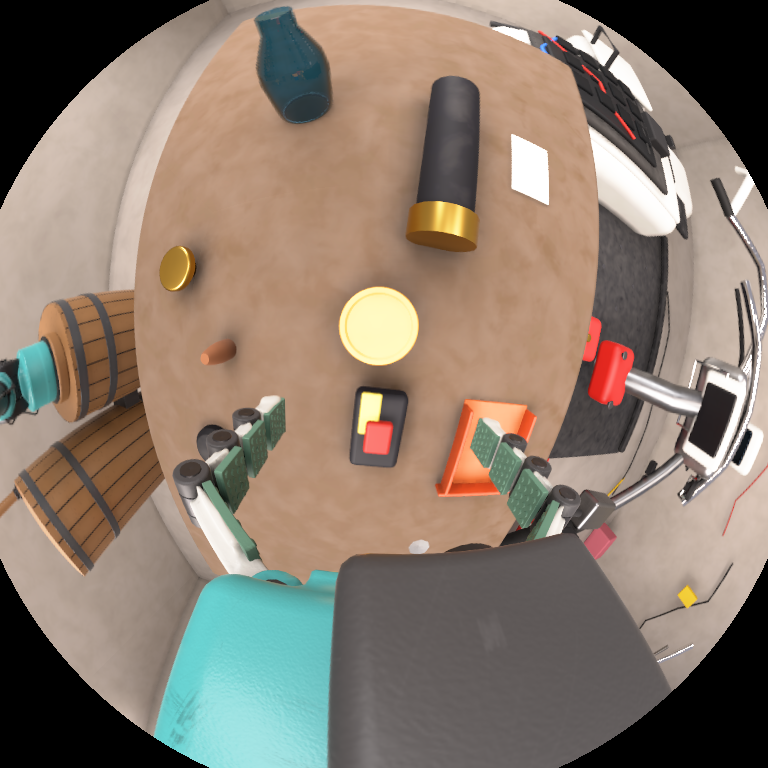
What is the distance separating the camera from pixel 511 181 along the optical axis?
0.22m

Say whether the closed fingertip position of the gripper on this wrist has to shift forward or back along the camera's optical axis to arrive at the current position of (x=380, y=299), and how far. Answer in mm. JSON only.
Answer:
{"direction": "forward", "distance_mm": 71}

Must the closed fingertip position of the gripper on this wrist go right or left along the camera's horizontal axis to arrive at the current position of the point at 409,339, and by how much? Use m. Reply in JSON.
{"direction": "right", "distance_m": 0.024}

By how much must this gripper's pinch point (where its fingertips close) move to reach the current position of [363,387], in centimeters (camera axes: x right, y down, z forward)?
(-2.2, -2.1, 13.5)

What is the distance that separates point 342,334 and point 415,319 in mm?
68

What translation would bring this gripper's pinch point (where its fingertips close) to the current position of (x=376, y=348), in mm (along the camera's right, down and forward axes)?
(-6, -57, 85)

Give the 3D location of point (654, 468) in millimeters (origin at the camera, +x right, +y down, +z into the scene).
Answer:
(1215, 379, 625)

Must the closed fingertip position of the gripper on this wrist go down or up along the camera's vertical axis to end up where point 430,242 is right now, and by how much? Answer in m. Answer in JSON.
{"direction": "up", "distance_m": 0.169}

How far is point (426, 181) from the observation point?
0.18 meters

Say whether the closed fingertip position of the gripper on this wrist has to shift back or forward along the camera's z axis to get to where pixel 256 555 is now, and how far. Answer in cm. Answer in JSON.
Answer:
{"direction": "back", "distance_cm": 9.7}

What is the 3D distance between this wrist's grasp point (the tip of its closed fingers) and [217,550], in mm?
111

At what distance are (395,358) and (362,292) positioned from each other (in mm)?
68

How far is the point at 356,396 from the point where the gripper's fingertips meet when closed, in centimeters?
13.0

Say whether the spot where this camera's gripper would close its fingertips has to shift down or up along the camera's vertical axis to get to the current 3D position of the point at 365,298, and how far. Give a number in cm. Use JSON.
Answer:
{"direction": "up", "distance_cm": 10.1}

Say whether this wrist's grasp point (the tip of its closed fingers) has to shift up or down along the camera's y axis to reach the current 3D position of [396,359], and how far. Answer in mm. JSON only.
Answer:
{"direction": "up", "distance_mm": 47}

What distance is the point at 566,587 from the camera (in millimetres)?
15

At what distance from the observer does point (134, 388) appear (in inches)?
22.88

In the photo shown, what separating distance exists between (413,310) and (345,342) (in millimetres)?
68

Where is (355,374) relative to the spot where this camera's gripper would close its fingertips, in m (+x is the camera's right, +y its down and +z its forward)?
(-0.032, -0.035, 0.143)

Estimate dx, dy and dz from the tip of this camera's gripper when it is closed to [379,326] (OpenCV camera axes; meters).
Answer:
(-0.003, -0.077, 0.079)
